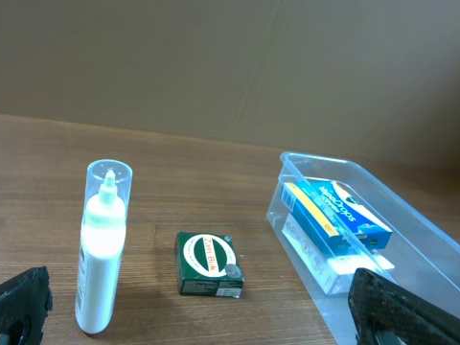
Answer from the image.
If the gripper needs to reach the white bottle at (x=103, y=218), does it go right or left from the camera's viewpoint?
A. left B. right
A.
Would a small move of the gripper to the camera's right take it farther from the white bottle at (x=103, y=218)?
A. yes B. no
A.
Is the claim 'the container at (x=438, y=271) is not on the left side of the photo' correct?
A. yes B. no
A.
